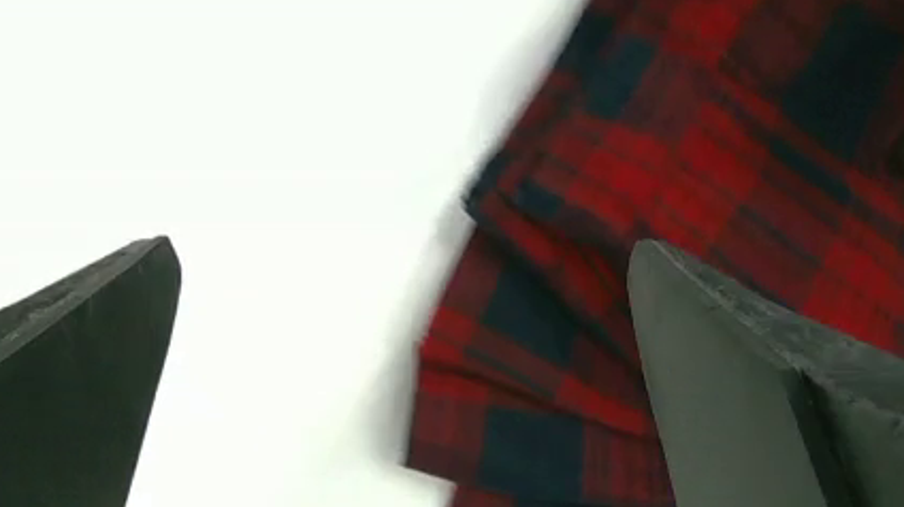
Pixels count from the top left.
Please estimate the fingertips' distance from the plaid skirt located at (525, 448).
The straight-line distance between the gripper tips and the plaid skirt located at (525, 448) is 23.3 cm.

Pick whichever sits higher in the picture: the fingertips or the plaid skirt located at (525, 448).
The fingertips are higher in the picture.

